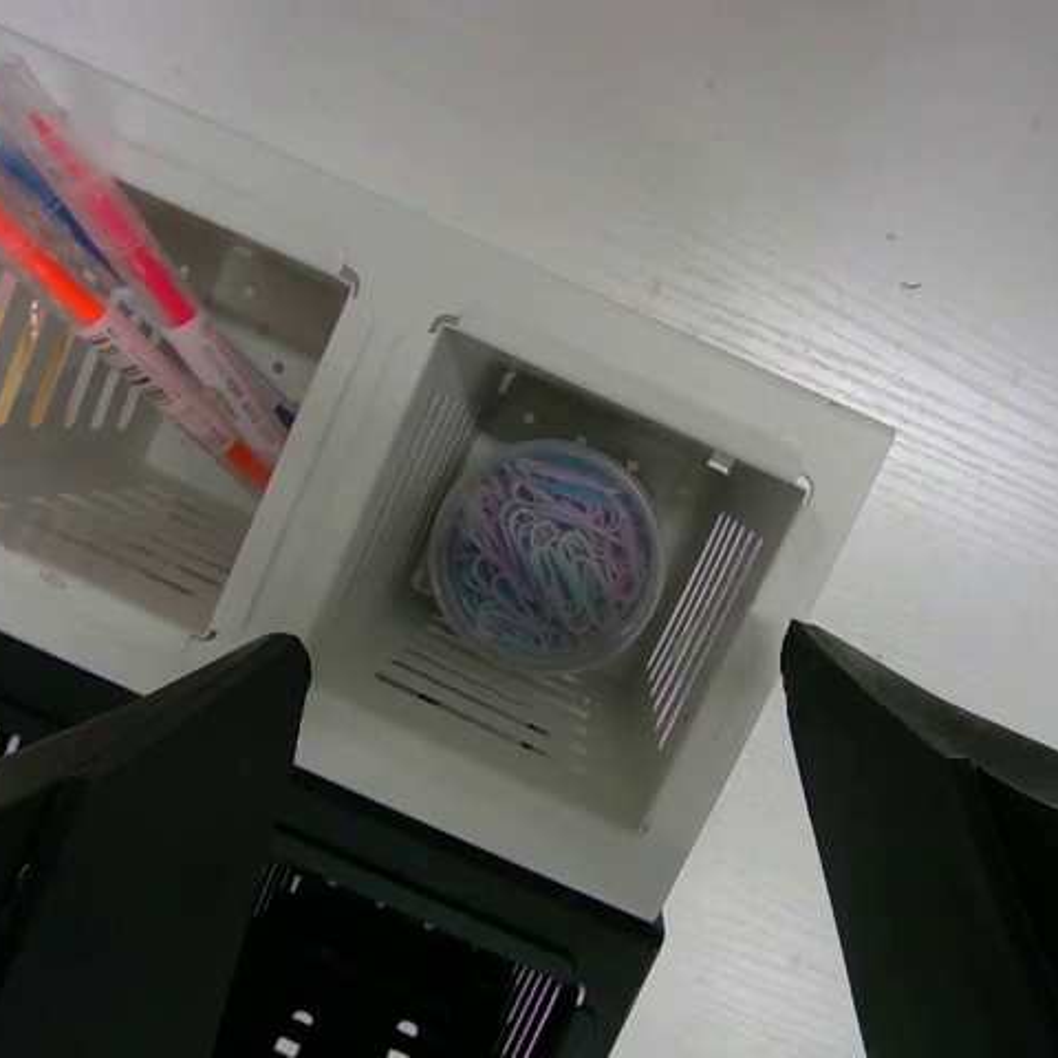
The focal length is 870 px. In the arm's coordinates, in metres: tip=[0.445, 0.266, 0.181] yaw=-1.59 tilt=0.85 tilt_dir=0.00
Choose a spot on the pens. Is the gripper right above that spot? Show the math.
Pens: pixel (84, 243)
Spot straight below the gripper: (557, 603)
Offset right in the picture ≈ -0.088 m
Offset up in the picture ≈ 0.076 m
Picture right, in the arm's axes = (cos(yaw), sin(yaw)) = (cos(-1.59), sin(-1.59)) = (-0.019, -1.000)
Picture up, in the arm's axes = (-sin(yaw), cos(yaw)) = (1.000, -0.019)
Move = offset right × picture right + offset up × picture up = -0.088 × (-0.019, -1.000) + 0.076 × (1.000, -0.019) = (0.078, 0.087) m
New position = tip + move = (0.445, 0.266) + (0.078, 0.087) = (0.523, 0.353) m
Distance to move = √(0.078² + 0.087²) = 0.117 m
Lined up (within 0.02 m)? 0.117 ≥ 0.02, so no
